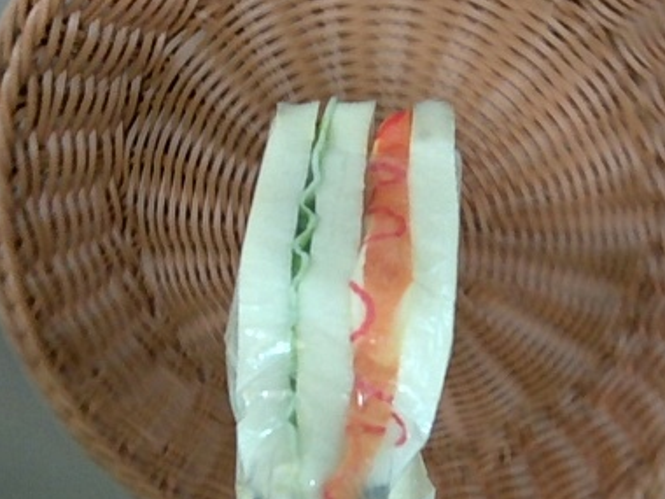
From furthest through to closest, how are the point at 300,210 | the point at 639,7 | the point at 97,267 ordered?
1. the point at 97,267
2. the point at 639,7
3. the point at 300,210

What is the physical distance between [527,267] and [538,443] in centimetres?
7.9

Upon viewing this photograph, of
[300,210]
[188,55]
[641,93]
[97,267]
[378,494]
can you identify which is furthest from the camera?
[97,267]

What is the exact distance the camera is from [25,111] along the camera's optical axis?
0.803ft

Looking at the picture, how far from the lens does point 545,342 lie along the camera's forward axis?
280 mm

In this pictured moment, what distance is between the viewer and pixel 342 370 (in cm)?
13.5

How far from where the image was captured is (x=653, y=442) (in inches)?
9.77

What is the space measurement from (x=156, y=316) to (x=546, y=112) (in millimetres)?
184

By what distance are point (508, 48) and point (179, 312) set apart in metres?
0.173

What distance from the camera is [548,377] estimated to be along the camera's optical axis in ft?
0.932

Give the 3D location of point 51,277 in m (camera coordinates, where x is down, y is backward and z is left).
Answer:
(0.011, -0.272, 0.109)

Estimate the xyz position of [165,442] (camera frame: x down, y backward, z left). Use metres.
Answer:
(0.082, -0.291, 0.071)

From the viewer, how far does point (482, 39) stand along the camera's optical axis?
249 mm

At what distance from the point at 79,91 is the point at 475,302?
172 mm

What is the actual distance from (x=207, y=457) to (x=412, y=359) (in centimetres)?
18.7

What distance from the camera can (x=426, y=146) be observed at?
15.5cm

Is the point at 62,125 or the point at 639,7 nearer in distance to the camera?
the point at 639,7

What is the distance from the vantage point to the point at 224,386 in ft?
1.018

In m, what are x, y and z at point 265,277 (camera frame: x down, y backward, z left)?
(0.006, -0.144, 0.014)

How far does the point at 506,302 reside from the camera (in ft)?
0.909

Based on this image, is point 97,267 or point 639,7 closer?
point 639,7

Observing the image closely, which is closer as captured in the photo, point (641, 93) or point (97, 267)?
point (641, 93)

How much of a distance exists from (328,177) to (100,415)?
17.9 centimetres
